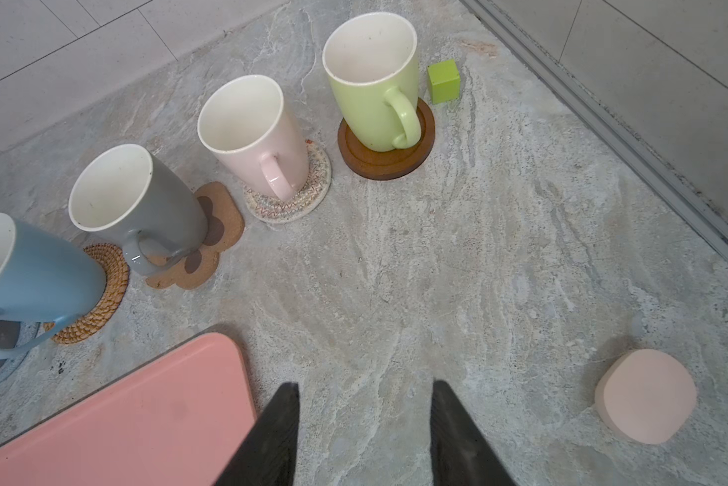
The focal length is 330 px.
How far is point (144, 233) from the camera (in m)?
0.288
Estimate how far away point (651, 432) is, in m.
0.212
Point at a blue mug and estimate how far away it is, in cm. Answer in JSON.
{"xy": [7, 273], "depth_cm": 27.9}
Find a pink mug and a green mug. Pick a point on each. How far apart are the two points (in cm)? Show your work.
Pink mug: pixel (236, 109), depth ≈ 32.2 cm
Green mug: pixel (371, 66), depth ≈ 33.3 cm
Offset across the image ≈ 13.8 cm
Depth offset = 33.3 - 32.2 = 1.1 cm
Total distance = √(offset across the image² + depth offset²) = √(13.8² + 1.1²) = 13.8 cm
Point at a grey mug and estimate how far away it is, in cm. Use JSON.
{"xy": [139, 226], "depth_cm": 28.3}
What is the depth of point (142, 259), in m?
0.276
